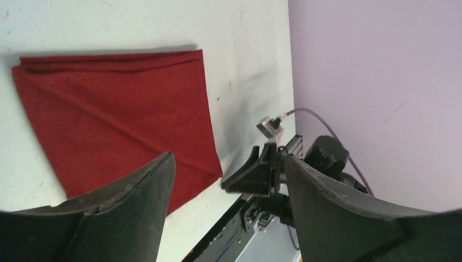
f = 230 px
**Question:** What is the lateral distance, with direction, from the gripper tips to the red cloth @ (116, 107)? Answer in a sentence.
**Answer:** Lining my fingers up with the red cloth takes a sideways move of 5.6 in to the left.

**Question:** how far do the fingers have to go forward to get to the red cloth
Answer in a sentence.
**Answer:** The forward offset of the red cloth from the gripper's fingertips along the tool axis is 5.0 in.

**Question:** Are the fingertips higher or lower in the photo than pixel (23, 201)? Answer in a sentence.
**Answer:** The fingertips are higher in the photo.

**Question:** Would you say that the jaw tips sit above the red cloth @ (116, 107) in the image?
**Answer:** No.

